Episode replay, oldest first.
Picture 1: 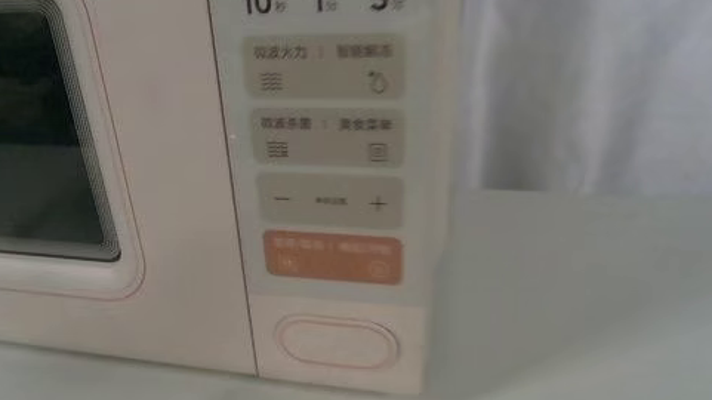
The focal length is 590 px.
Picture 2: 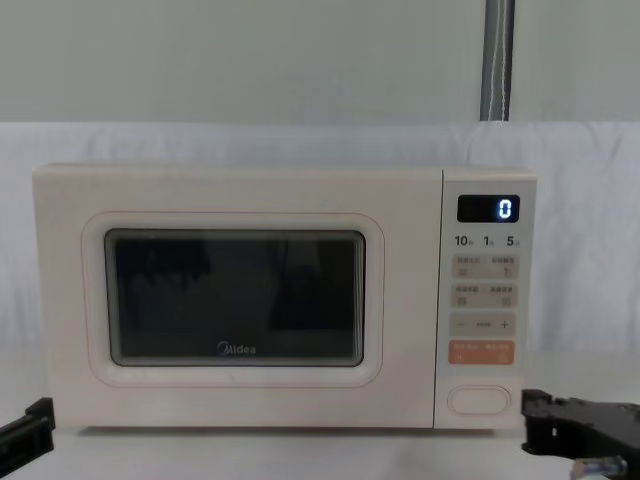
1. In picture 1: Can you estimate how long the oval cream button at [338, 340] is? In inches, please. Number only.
2.3
